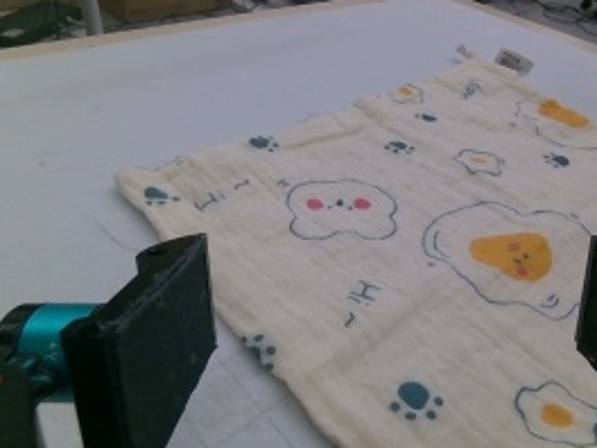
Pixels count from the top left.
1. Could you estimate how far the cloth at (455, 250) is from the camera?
Roughly 8.7 in.
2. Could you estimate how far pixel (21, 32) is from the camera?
Roughly 77.0 in.
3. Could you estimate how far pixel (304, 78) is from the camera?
Roughly 14.1 in.
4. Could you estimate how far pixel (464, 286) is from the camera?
Roughly 8.0 in.
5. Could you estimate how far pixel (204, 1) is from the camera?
Roughly 94.2 in.
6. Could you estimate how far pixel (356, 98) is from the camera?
Roughly 13.3 in.
